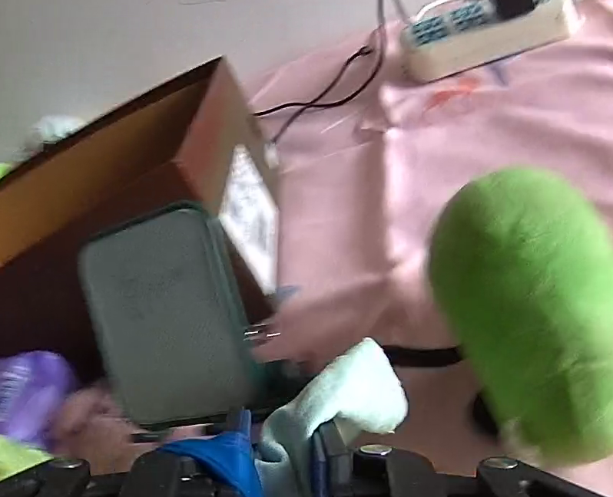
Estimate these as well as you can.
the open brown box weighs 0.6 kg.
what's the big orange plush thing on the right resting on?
the big plush thing on the right is actually green, not orange, and it's resting on a pink sheet.
How far is the pale green cloth seen at 333,405 from me, looking through this camera (cm)? Round it. Say it as you would aloud.
thirteen centimetres
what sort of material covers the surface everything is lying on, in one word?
fabric
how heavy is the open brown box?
the open brown box weighs 0.6 kg.
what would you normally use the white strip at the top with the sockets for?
it's a power strip, used for plugging in several electrical devices at once.
